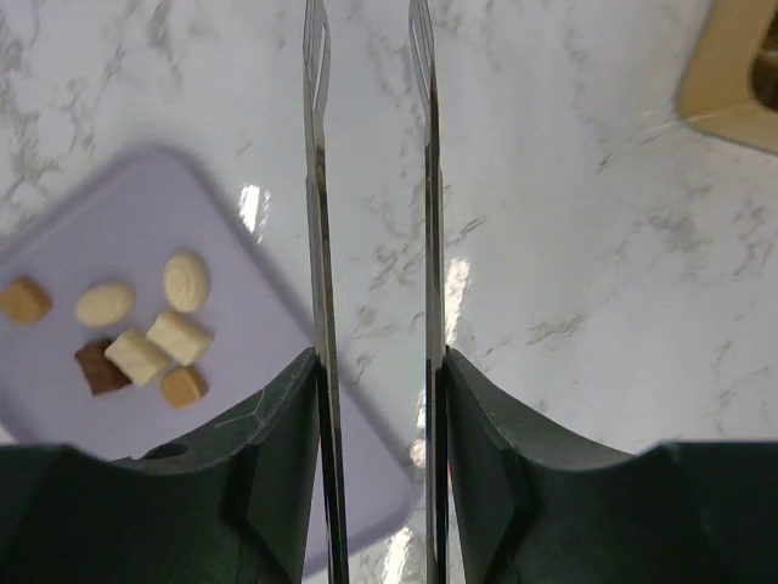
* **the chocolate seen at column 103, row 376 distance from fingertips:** 24.9 centimetres
